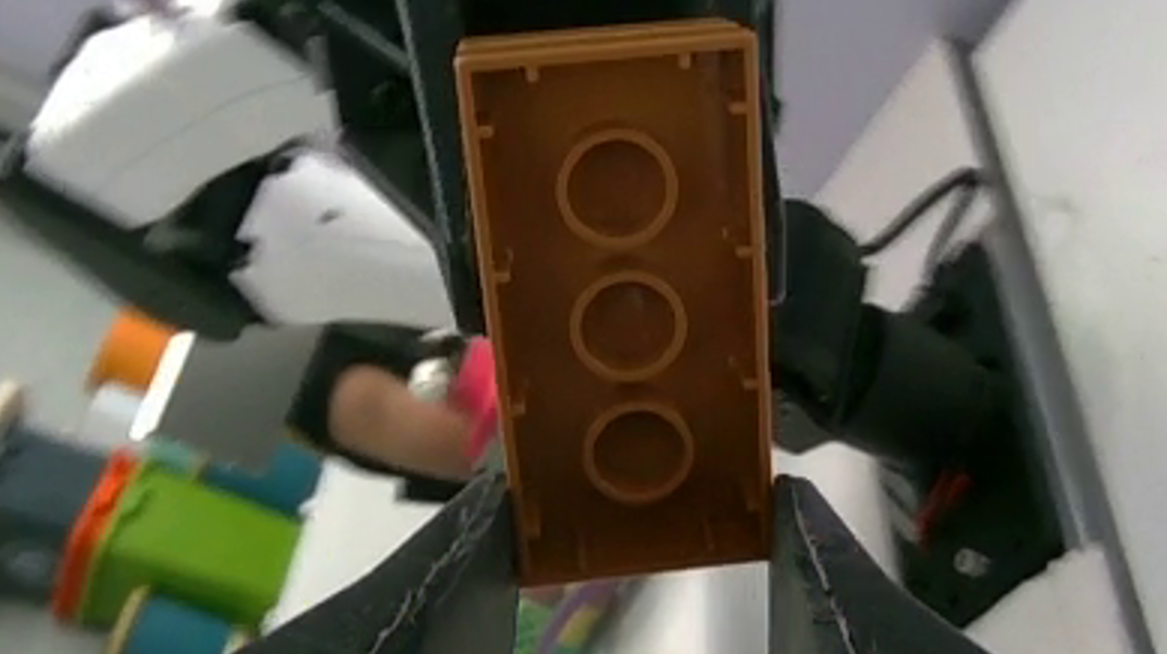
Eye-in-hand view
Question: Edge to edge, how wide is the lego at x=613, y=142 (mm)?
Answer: ~31 mm.

